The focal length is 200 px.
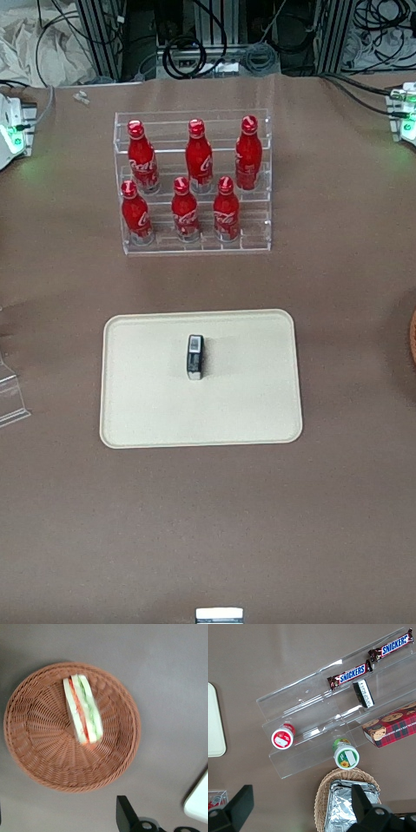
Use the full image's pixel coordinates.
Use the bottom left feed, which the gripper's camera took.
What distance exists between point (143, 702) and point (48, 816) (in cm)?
41.2

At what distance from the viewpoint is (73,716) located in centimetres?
36.0

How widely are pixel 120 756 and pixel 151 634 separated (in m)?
0.270

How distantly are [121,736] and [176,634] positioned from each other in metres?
0.241

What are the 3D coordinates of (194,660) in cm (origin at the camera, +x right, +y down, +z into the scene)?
(19.2, -14.5, 44.6)

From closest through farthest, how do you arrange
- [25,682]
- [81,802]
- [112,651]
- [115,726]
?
[25,682] → [112,651] → [115,726] → [81,802]

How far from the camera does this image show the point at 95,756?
1.588 ft

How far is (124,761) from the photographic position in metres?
0.447

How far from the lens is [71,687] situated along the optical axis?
39.2 centimetres

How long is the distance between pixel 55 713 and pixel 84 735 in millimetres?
132

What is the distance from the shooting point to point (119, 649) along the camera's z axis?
0.428 m

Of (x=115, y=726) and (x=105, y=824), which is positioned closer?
(x=115, y=726)

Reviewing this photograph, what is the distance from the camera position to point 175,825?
0.585 meters

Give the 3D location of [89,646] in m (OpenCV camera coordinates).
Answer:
(-0.031, -0.171, 0.422)

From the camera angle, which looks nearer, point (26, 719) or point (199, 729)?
point (26, 719)

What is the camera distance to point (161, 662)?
1.452 feet

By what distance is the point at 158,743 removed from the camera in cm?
50.2

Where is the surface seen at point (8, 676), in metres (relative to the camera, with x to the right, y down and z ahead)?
(-0.213, -0.115, 0.428)

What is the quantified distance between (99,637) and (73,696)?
142 mm

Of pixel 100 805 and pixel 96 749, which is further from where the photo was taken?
pixel 100 805

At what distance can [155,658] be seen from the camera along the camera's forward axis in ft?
1.441

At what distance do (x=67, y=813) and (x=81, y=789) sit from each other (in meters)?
0.141

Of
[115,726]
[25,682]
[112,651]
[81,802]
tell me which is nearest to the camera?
[25,682]
